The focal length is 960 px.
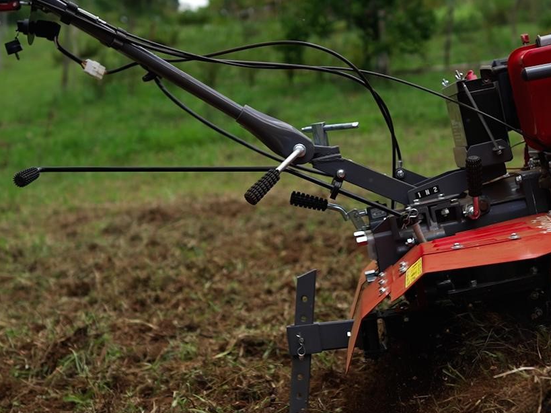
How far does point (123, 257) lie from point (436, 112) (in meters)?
7.48

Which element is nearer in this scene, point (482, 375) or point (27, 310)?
point (482, 375)

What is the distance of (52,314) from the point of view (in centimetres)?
506

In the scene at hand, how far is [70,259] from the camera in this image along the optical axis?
623cm

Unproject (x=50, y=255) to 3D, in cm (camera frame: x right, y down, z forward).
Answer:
(-147, 33, 638)

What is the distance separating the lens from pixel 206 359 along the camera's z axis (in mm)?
4204

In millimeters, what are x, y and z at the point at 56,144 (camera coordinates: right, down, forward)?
(-2806, -789, 12499)

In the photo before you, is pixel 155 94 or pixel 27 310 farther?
pixel 155 94

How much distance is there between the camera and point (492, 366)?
2.91m

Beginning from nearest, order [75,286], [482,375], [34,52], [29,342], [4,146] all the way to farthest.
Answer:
[482,375], [29,342], [75,286], [4,146], [34,52]

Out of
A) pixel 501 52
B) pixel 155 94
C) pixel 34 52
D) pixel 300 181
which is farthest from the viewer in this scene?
pixel 34 52

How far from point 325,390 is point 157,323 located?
4.24ft

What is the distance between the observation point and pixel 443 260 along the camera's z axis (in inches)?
110

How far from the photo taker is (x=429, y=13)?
57.6ft

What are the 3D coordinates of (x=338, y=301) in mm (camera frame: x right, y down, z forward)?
(321, 482, 4830)

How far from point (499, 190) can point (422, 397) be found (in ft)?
2.41

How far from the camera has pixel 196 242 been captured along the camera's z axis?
638 cm

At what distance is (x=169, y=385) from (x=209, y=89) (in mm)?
1295

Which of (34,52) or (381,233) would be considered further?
(34,52)

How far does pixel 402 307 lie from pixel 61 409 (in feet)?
4.71

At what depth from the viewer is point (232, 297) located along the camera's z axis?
5.12 m

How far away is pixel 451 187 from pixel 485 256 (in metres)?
0.47

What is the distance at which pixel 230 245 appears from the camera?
624cm
